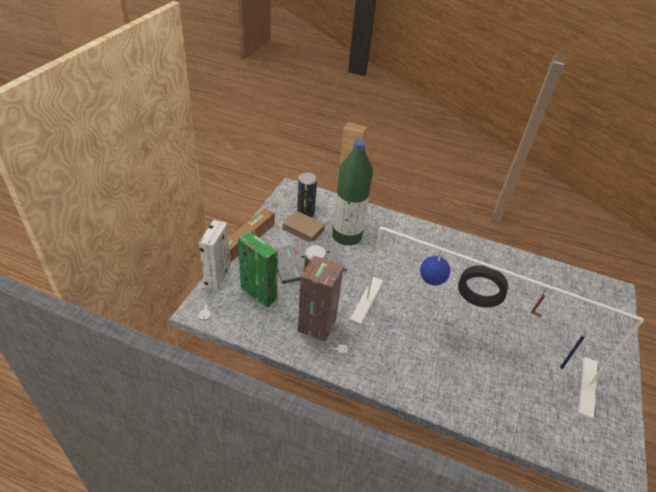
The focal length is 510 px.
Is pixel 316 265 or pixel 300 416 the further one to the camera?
pixel 316 265

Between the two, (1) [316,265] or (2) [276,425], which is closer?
(2) [276,425]

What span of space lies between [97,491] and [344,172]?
913mm

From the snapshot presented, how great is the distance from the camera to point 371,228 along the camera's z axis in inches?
59.18

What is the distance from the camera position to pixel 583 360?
1.21 metres

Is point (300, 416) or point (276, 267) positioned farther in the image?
point (276, 267)

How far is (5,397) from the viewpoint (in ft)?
6.29

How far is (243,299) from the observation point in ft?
4.17

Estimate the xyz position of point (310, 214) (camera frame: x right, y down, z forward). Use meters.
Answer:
(-0.052, -0.092, 1.500)

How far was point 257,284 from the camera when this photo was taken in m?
1.23

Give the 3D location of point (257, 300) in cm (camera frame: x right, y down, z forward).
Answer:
(-17.4, 13.5, 127.0)

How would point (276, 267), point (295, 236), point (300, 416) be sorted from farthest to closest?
point (295, 236), point (276, 267), point (300, 416)

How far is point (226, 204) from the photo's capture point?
282.1cm

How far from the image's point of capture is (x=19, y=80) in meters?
1.03

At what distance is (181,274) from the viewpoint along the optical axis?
191.9cm

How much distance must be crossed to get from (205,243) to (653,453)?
1879 millimetres

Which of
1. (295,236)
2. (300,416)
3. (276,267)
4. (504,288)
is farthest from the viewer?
(295,236)

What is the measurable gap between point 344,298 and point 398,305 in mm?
138

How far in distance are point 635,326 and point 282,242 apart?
0.86 meters

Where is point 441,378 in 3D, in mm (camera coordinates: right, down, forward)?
(255, 298, 1150)

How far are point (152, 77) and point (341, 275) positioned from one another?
786mm

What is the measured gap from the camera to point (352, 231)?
1406mm

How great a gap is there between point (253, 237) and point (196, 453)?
1.833 feet
